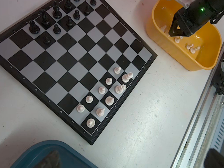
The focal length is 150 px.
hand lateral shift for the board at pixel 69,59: 137mm left
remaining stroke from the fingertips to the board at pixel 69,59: 263mm
